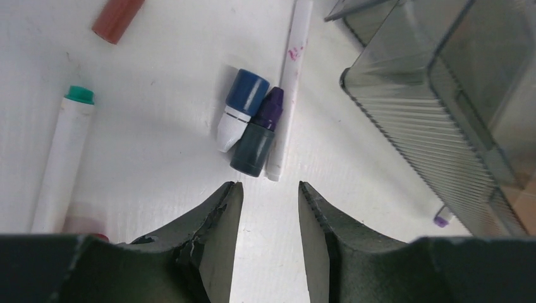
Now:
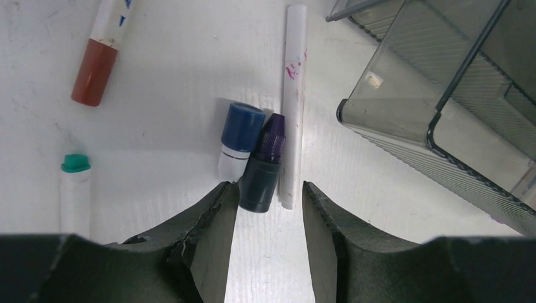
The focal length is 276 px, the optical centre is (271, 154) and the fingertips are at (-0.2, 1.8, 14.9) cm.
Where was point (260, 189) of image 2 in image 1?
[255, 152]
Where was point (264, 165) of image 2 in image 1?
[262, 129]
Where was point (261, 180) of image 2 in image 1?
[258, 144]
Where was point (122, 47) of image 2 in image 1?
out of view
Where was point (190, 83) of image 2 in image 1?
[204, 44]
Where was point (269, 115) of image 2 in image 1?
[271, 87]
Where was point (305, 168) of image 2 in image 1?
[293, 145]
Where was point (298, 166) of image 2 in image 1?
[289, 140]
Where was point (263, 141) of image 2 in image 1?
[263, 109]
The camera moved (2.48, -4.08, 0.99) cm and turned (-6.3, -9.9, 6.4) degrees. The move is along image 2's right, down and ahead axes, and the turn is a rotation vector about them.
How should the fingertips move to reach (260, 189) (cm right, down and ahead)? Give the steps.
Same point in image 1: (255, 152)
Lens distortion: small
Without the rotation = (255, 152) rotated by (6.3, 9.9, -6.4) degrees = (301, 121)
Disparity in y = 121 - 189 = -68 px
Pixels from centre = 121 - 154 = -33 px
Depth = (focal length * move down - pixels from centre * move ahead) / disparity = (276 * (-4.08) - (-33) * 0.99) / (-68) = (-1126.08 - (-32.67)) / (-68) = -1093.41 / (-68) = 16.1 cm
Right of the camera = (x - centre x) * depth / focal length = (260 - 271) * 16.1 / 276 = -0.6 cm
Down from the camera = (y - centre y) * depth / focal length = (189 - 154) * 16.1 / 276 = 2.0 cm
From the fingertips = (right, down, depth) - fingertips = (-0.6, 2.0, 16.1) - (-0.2, 1.8, 14.9) = (-0.4, 0.2, 1.2) cm
Between the fingers? maybe
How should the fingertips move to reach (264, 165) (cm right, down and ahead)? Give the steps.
Same point in image 1: (262, 129)
Lens distortion: small
Without the rotation = (262, 129) rotated by (6.3, 9.9, -6.4) degrees = (306, 96)
Disparity in y = 96 - 165 = -69 px
Pixels from centre = 96 - 154 = -58 px
Depth = (focal length * move down - pixels from centre * move ahead) / disparity = (276 * (-4.08) - (-58) * 0.99) / (-69) = (-1126.08 - (-57.42)) / (-69) = -1068.66 / (-69) = 15.5 cm
Right of the camera = (x - centre x) * depth / focal length = (264 - 271) * 15.5 / 276 = -0.4 cm
Down from the camera = (y - centre y) * depth / focal length = (165 - 154) * 15.5 / 276 = 0.6 cm
From the fingertips = (right, down, depth) - fingertips = (-0.4, 0.6, 15.5) - (-0.2, 1.8, 14.9) = (-0.2, -1.2, 0.6) cm
Between the fingers? maybe
